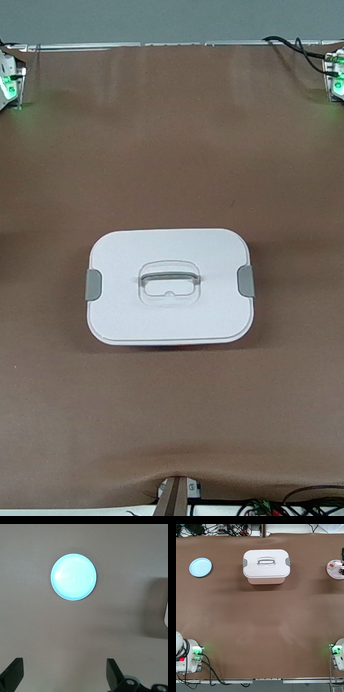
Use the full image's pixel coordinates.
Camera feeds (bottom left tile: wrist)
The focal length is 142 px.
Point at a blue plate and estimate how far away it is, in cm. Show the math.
Location: (74, 577)
Opposite edges: (73, 553), (73, 600)
Size in the image = 600 - 553 = 47 px
Real size ≈ 18.6 cm
Distance = focal length × real size / size in the image = 142 × 18.6 / 47 = 56.2 cm
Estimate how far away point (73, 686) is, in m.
0.685
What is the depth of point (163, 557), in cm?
56.0
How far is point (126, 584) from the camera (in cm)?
58.7
